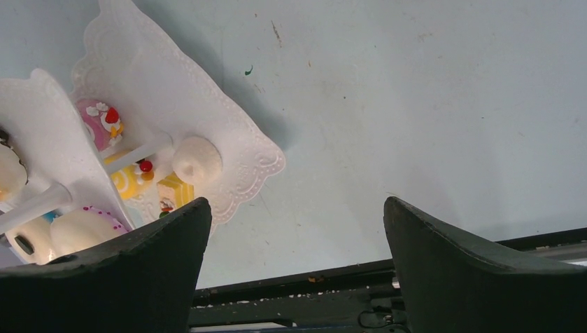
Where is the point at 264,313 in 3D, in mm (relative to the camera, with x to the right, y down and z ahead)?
(-45, 227, 463)

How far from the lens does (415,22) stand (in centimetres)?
23.5

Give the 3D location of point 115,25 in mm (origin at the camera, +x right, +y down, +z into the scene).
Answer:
(-186, -147, 315)

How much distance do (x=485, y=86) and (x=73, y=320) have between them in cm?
28.3

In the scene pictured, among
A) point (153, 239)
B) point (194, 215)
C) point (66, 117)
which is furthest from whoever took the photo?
point (66, 117)

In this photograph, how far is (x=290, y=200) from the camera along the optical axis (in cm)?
35.4

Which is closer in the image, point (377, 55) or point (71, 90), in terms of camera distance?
point (377, 55)

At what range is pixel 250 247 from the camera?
1.349 feet

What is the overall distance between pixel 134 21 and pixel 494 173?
37.9cm

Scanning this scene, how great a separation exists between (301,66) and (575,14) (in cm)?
20.2

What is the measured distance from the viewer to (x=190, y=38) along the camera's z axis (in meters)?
0.30

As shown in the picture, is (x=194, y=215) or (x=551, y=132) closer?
(x=194, y=215)

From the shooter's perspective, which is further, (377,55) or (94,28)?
(94,28)

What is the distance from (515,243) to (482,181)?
76mm

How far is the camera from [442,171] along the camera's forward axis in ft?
0.92

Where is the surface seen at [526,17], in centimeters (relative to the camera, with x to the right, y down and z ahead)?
(16.7, -10.7, 21.1)

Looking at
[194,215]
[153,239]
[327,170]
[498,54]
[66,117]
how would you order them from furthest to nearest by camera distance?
1. [327,170]
2. [498,54]
3. [66,117]
4. [194,215]
5. [153,239]

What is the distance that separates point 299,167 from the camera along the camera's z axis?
330mm

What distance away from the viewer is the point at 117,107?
1.213 ft

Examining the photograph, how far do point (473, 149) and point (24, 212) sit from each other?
14.71 inches

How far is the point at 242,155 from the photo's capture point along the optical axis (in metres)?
0.34

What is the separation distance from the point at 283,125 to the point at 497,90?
0.19m

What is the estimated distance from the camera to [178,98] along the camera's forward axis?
33.6 centimetres
